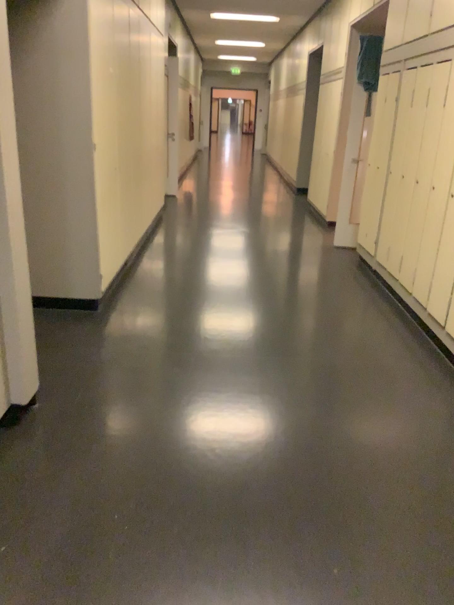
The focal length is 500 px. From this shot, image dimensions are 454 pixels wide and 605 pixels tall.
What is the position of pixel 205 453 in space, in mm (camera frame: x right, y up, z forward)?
(-88, -684, 2184)

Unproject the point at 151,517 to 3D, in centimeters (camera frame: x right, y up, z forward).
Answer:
(-27, -80, 182)

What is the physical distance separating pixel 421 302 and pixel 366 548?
2195 mm

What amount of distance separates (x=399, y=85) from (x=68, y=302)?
3.15 meters

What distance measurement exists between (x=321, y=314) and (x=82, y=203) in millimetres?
1875

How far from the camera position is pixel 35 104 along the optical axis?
126 inches

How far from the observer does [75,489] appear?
1937 millimetres

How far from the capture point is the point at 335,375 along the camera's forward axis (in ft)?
9.50

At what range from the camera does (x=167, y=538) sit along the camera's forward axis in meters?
1.74

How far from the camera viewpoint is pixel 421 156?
11.9 feet

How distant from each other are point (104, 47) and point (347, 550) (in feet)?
11.0

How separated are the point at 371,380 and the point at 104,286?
2.07 metres

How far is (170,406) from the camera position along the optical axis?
253cm

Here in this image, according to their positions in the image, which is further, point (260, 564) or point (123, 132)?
point (123, 132)

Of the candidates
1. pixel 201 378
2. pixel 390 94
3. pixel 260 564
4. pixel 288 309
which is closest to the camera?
pixel 260 564

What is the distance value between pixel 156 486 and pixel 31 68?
8.51 ft

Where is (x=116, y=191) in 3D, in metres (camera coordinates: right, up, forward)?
(-0.88, 0.84, 4.03)

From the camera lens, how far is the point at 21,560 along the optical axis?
163 cm

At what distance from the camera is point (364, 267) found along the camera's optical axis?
4980mm

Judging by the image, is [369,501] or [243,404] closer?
[369,501]

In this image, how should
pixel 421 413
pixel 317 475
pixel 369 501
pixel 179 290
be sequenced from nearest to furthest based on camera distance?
pixel 369 501 → pixel 317 475 → pixel 421 413 → pixel 179 290

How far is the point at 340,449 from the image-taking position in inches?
88.7

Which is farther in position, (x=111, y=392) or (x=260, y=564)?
(x=111, y=392)
